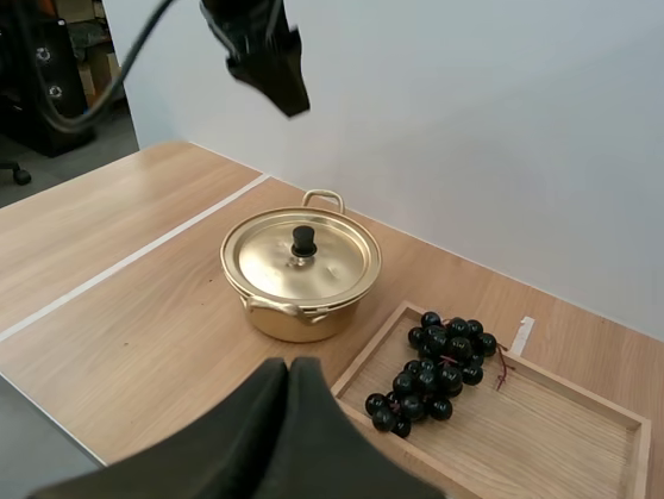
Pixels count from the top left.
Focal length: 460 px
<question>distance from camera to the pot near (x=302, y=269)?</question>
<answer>~47.3 centimetres</answer>
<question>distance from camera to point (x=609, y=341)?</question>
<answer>~52.2 centimetres</answer>
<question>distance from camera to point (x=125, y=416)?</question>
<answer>~41.4 centimetres</answer>
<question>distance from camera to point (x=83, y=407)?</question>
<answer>~41.8 centimetres</answer>
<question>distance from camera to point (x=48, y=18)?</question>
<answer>~198.3 centimetres</answer>
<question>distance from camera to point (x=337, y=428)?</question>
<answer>~7.8 centimetres</answer>
